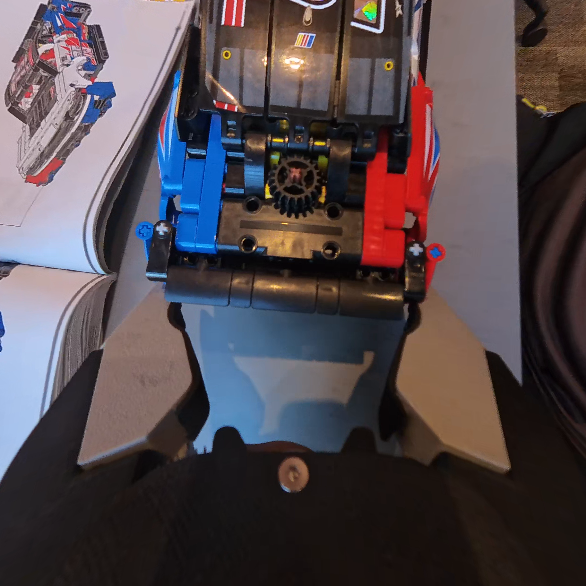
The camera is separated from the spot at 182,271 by 10 cm.
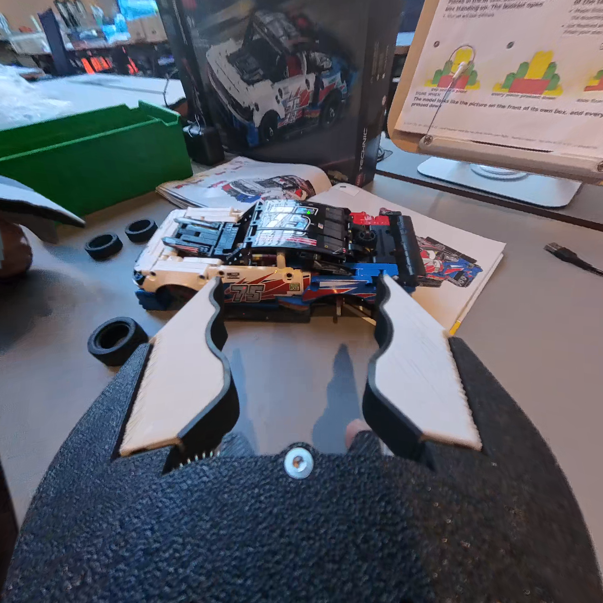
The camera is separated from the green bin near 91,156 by 39 cm.
